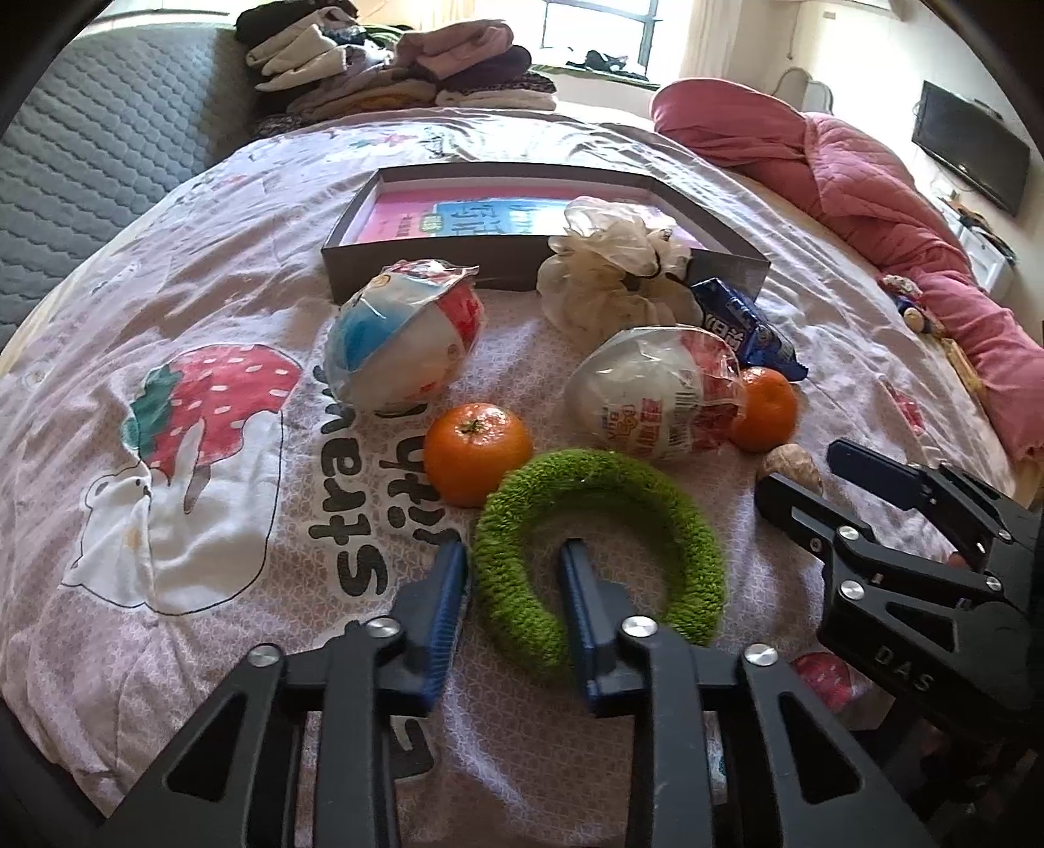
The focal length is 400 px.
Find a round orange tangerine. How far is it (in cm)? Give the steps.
Pixel: (477, 452)
Edges: (434, 487), (511, 412)
Apparent size = √((511 - 434)² + (487 - 412)²) = 107 px
True size ≈ 3.7 cm
Depth = focal length · true size / apparent size = 400 · 3.7 / 107 = 13.8 cm
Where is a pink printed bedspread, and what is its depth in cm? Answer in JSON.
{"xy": [196, 470], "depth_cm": 13.0}
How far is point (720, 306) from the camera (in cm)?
18.5
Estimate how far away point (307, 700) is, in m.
0.062
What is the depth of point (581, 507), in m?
0.131
